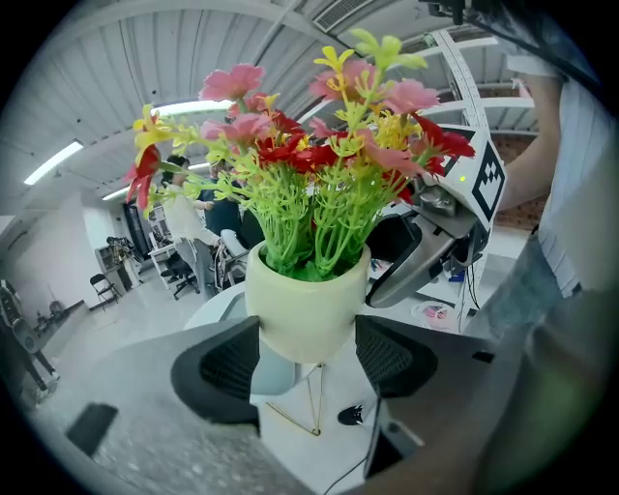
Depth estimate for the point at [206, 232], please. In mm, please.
990

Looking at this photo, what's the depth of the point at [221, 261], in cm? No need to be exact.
99

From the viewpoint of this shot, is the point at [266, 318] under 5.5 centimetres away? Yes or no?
no

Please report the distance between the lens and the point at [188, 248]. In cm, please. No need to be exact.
90

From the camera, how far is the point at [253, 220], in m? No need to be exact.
1.30

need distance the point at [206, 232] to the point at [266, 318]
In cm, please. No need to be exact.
120

